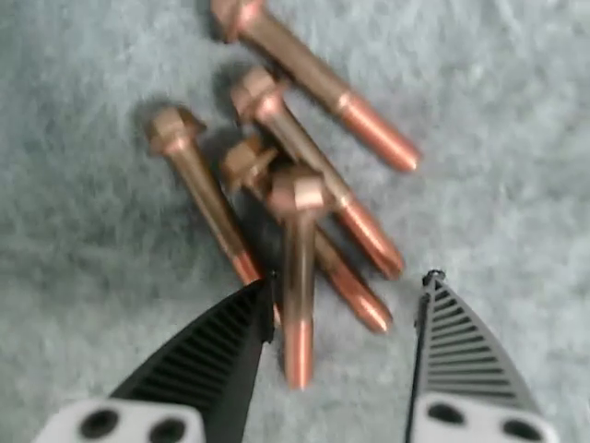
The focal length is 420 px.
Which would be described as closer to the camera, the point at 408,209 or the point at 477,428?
the point at 477,428

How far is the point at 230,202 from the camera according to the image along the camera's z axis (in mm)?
138

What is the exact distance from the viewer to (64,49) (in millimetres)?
134

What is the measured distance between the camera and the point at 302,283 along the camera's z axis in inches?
5.06

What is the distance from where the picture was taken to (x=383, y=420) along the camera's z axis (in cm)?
14.8

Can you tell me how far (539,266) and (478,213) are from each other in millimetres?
26

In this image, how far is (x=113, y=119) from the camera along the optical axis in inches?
5.36

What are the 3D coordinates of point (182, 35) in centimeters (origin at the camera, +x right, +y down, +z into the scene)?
(-3.5, -5.7, 13.0)

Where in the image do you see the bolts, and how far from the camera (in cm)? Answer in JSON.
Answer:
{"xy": [299, 267], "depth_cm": 12.7}

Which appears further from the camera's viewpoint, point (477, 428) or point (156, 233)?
point (156, 233)

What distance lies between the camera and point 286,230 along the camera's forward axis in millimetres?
126

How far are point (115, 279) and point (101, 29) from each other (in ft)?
0.269

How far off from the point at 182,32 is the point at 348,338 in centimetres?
11.3

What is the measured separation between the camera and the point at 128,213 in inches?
5.56

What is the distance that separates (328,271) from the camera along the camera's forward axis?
0.134 m

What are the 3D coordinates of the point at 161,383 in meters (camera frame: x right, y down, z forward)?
(-0.027, 0.033, 0.085)

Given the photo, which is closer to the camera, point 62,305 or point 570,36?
point 570,36

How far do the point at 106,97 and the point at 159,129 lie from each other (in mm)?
26
